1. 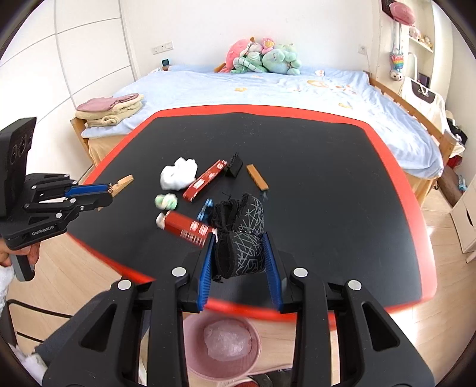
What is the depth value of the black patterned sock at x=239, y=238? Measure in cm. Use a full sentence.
The distance between the lens and the black patterned sock at x=239, y=238 is 10.0 cm.
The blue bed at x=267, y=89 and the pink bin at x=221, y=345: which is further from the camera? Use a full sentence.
Of the pair the blue bed at x=267, y=89 and the pink bin at x=221, y=345, the one farther out is the blue bed.
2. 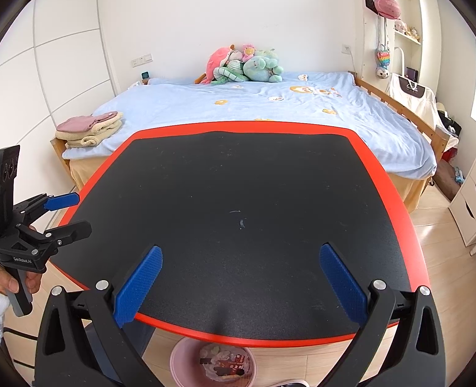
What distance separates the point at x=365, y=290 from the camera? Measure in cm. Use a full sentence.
The point at x=365, y=290 has a depth from the camera of 6.0 cm.
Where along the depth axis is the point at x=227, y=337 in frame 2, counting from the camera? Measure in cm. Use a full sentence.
The distance between the lens and the point at x=227, y=337 in frame 2 is 16.3 cm.
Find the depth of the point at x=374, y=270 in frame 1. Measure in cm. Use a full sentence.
Looking through the camera, the point at x=374, y=270 in frame 1 is about 16.7 cm away.
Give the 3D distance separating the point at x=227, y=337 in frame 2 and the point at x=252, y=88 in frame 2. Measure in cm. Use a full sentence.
The vector from the point at x=227, y=337 in frame 2 to the point at x=252, y=88 in frame 2 has a length of 118.3 cm.
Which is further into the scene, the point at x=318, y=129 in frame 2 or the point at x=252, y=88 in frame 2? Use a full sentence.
When the point at x=318, y=129 in frame 2 and the point at x=252, y=88 in frame 2 are compared by camera distance, the farther is the point at x=252, y=88 in frame 2.
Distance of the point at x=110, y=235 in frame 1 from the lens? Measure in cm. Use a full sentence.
From where the picture was taken, the point at x=110, y=235 in frame 1 is about 23.5 cm away.
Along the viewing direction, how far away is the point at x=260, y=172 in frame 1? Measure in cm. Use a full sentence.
From where the picture was taken, the point at x=260, y=172 in frame 1 is about 30.5 cm away.
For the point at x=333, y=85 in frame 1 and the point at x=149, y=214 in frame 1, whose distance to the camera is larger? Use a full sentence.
Between the point at x=149, y=214 in frame 1 and the point at x=333, y=85 in frame 1, the one that lies farther from the camera is the point at x=333, y=85 in frame 1.
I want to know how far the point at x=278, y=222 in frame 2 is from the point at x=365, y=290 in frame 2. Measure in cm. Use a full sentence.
A string stretched from the point at x=278, y=222 in frame 2 to the point at x=365, y=290 in frame 2 would measure 20.9 cm.
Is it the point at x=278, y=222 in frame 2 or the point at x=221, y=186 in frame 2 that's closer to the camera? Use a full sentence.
When the point at x=278, y=222 in frame 2 and the point at x=221, y=186 in frame 2 are compared by distance to the camera, the closer is the point at x=278, y=222 in frame 2.
